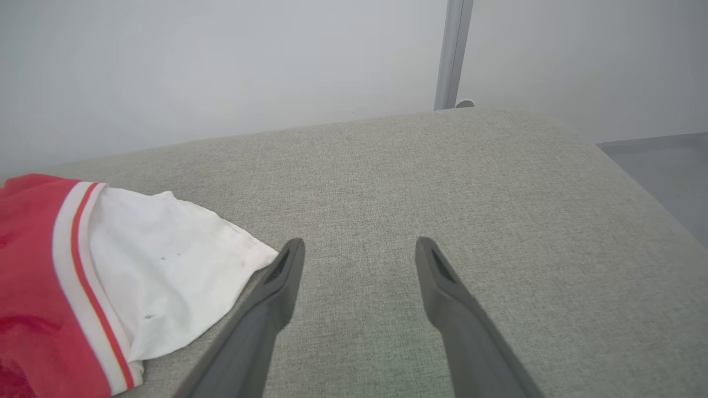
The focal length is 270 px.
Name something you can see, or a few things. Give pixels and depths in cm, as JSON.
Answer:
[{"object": "metal post", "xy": [453, 52], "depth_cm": 47.1}]

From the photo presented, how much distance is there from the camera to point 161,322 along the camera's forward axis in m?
0.163

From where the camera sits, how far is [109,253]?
17.1 centimetres

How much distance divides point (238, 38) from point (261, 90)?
0.266 feet

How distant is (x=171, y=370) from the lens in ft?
0.517

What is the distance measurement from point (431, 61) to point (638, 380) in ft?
1.537

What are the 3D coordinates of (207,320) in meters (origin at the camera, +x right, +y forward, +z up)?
(-0.092, 0.171, -0.078)

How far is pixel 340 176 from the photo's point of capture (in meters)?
0.260

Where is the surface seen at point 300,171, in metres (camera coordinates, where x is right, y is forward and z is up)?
(-0.052, 0.270, 0.027)

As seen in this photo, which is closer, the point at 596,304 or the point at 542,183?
the point at 596,304

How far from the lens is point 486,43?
0.478 meters

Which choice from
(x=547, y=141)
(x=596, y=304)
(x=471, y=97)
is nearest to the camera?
(x=596, y=304)

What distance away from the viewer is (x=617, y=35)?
1.625ft

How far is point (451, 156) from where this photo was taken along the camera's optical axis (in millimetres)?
276

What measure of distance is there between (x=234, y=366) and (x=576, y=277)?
0.217 meters

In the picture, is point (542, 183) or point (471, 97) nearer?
point (542, 183)

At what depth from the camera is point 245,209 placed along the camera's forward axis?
0.237m

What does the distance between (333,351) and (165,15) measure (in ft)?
1.542
